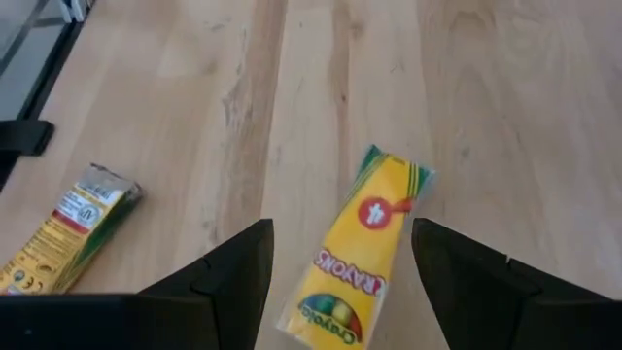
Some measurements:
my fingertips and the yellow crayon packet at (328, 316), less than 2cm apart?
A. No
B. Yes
A.
